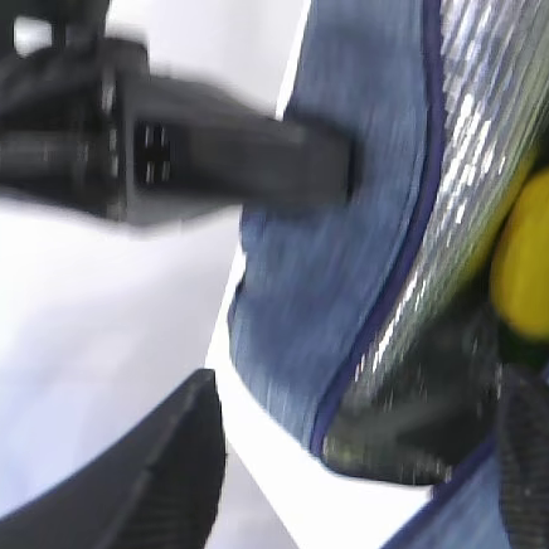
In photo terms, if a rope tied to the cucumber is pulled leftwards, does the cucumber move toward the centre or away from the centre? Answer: Toward the centre
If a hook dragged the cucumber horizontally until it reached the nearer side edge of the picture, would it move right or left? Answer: Right
